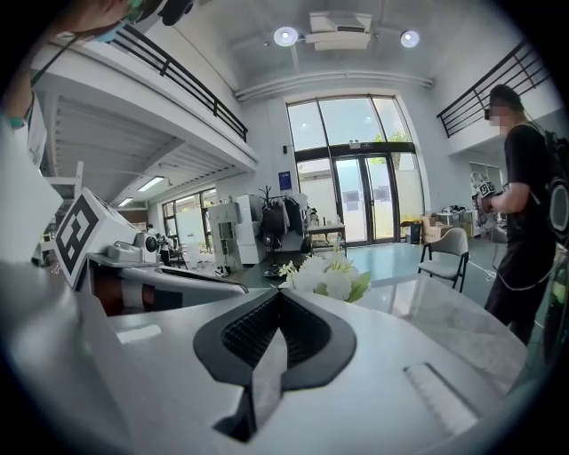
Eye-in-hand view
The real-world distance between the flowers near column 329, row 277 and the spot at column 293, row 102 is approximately 15.6 ft.
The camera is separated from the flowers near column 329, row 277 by 0.6 ft.
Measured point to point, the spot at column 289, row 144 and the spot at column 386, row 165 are 8.5 ft apart.
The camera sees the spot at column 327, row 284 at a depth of 0.6 ft.
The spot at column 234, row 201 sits 11.4 ft from the camera.
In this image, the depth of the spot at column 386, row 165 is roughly 9.3 ft.
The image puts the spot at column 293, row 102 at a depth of 10.5 ft.
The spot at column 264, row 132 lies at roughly 10.6 ft from the camera.
